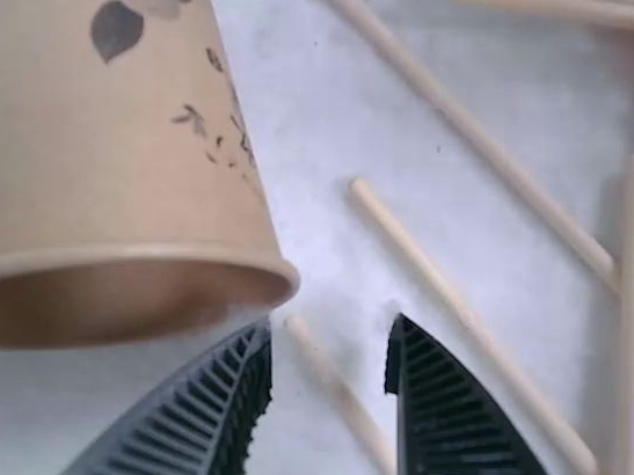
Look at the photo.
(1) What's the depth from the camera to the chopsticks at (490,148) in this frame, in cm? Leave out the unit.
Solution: 14.8
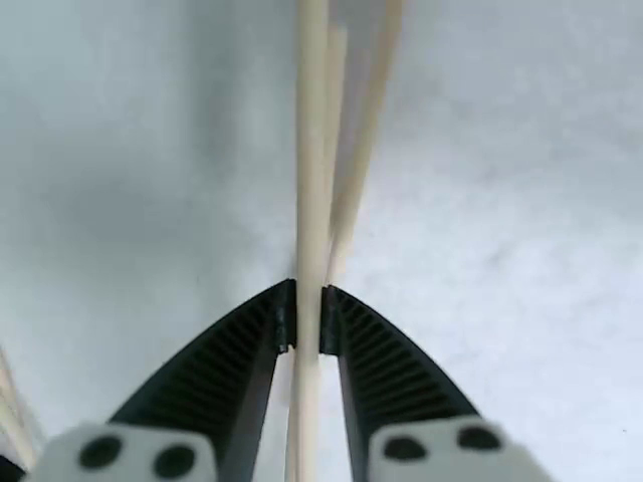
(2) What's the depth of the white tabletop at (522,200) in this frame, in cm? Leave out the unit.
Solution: 13.3
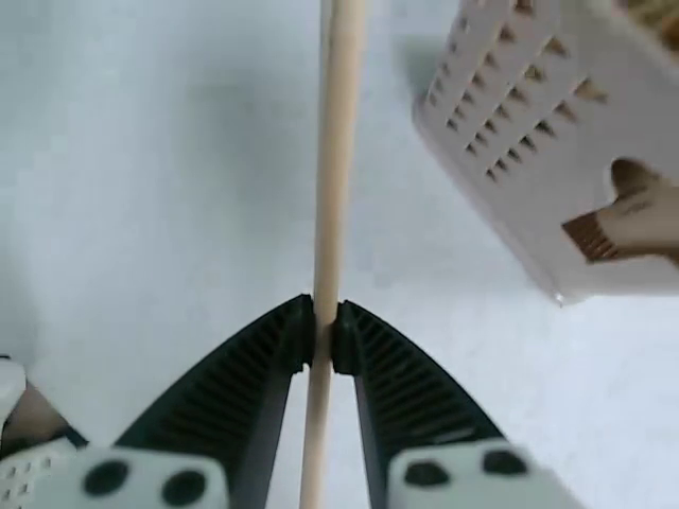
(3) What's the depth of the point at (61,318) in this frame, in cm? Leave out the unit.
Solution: 25.6
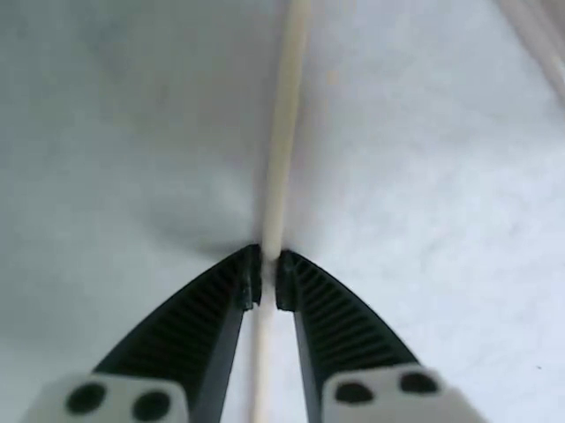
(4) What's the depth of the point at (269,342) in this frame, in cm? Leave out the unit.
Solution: 16.1
